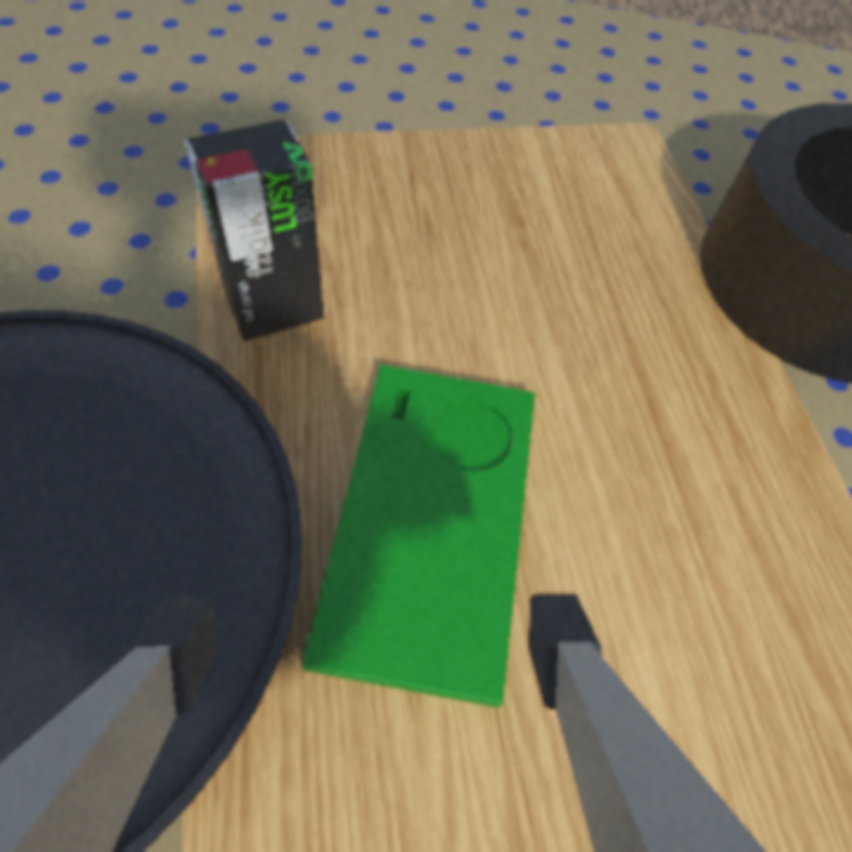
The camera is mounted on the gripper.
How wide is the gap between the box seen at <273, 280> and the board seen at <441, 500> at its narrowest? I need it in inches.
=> 1.3 inches.
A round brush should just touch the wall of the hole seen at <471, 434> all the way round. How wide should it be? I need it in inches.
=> 1.1 inches.
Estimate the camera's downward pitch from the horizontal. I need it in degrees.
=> 58 deg.
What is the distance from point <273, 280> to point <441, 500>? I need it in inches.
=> 3.7 inches.
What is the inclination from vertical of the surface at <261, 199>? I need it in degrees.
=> 0 deg.
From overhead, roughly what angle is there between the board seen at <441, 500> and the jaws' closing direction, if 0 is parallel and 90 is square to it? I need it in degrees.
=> 80 deg.
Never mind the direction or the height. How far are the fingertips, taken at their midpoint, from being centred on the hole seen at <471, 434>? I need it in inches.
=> 3.3 inches.
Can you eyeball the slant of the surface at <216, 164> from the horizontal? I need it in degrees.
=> 0 deg.
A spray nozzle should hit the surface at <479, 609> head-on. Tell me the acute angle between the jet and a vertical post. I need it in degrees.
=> 0 deg.
